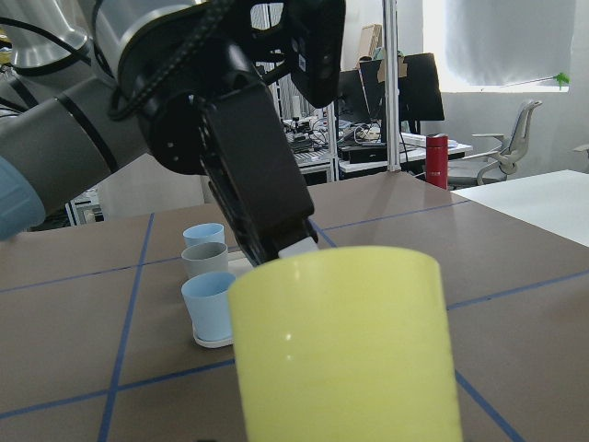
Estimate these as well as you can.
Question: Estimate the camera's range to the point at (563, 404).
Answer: 43.4 cm

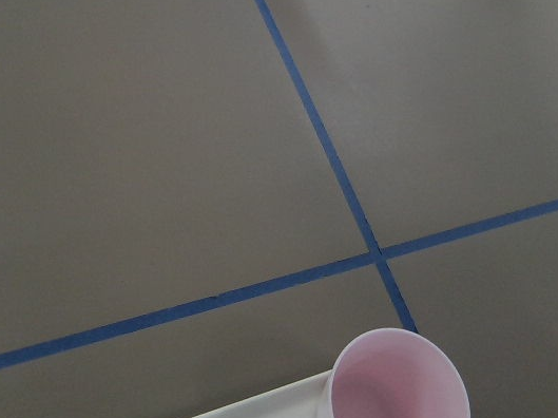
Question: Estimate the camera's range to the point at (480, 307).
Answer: 38.6 cm

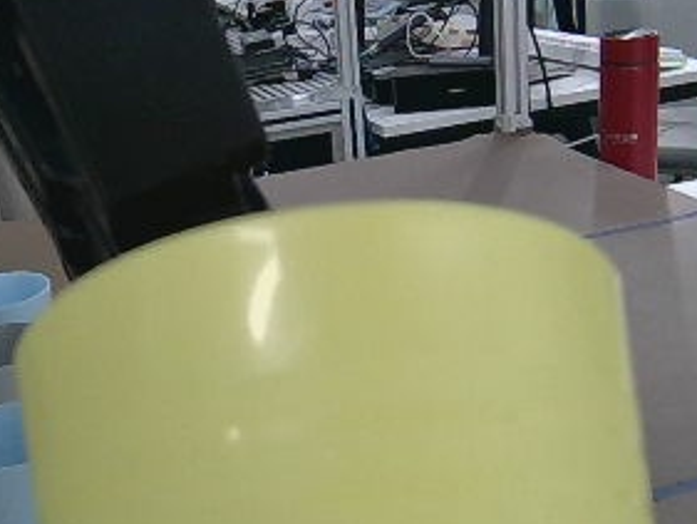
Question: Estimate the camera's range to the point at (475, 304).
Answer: 15.2 cm

